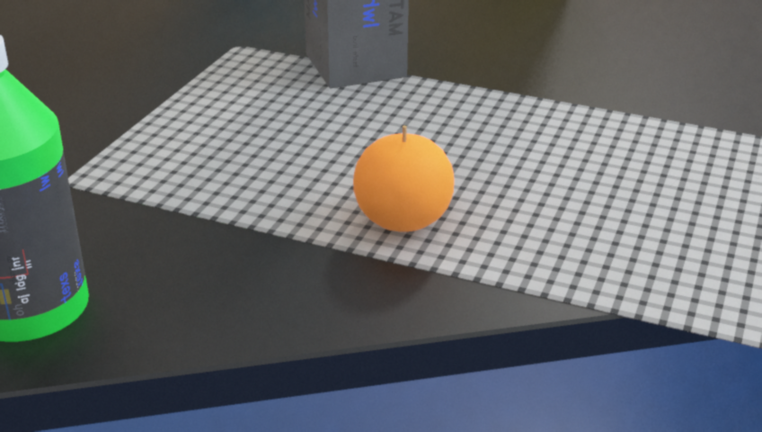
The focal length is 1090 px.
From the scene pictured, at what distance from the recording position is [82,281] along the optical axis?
61.4 centimetres

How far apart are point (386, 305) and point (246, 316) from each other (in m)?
0.08

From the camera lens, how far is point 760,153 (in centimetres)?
77.4

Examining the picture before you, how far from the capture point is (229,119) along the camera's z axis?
32.11 inches

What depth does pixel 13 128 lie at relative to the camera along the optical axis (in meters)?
0.54

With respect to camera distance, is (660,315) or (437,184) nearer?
(660,315)

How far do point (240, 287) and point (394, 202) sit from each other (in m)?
0.10

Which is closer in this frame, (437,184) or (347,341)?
(347,341)

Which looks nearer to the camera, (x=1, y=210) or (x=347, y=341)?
(x=1, y=210)

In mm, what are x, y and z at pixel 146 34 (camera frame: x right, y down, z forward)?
(-205, -158, 950)

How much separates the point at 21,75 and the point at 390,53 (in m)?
0.30

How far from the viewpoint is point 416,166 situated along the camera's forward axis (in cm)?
65.3

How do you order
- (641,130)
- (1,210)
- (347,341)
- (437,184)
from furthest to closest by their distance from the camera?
(641,130) → (437,184) → (347,341) → (1,210)

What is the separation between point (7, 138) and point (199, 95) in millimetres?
316

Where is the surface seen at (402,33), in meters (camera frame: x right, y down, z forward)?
(0.017, -0.143, 0.855)

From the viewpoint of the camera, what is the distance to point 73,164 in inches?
29.90

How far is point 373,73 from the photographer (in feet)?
2.84

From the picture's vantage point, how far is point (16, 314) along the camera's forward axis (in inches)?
23.10

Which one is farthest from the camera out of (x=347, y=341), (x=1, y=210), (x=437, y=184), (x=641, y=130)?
(x=641, y=130)

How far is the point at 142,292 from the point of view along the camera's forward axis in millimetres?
634

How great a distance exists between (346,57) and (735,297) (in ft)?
1.19

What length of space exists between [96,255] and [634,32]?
52.4cm

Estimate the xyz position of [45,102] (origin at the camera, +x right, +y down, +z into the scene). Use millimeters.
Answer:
(-259, -88, 840)
